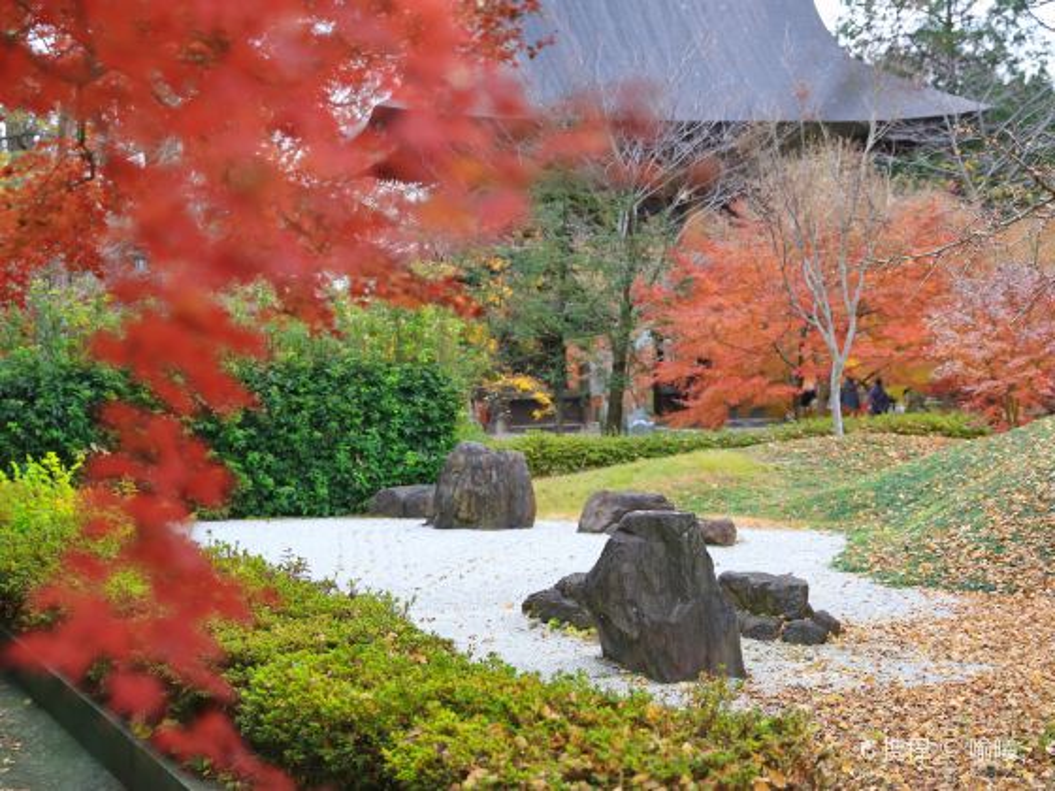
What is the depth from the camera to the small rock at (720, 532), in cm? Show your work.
Edge pixels: (700, 530), (737, 530)
True size across the line of sight ≈ 31.2 cm
Size in pixels = 737 − 700 = 37 px
Focal length ≈ 1210 px
Distance = focal length × true size ÷ size in pixels = 1210 × 31.2 ÷ 37 = 1020.3 cm
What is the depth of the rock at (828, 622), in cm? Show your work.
Edge pixels: (812, 611), (842, 632)
True size across the line of sight ≈ 18.6 cm
Size in pixels = √((842 − 812)² + (632 − 611)²) = 37 px
Distance = focal length × true size ÷ size in pixels = 1210 × 18.6 ÷ 37 = 608.3 cm
